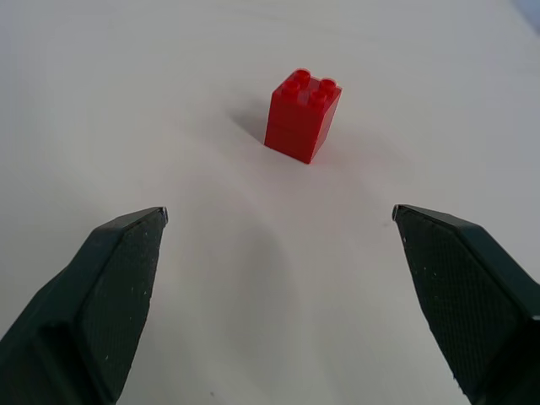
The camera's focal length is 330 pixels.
What's the camera's distance to the red cube @ (303, 115)? 0.174 meters.
Which of the two, point (443, 273) or point (284, 132), is further from the camera? Point (284, 132).
Please determine whether point (409, 223) is closer to the camera than point (310, 164). Yes.
How far are point (402, 213) and the red cube @ (303, 115) from each other? 0.091 meters.
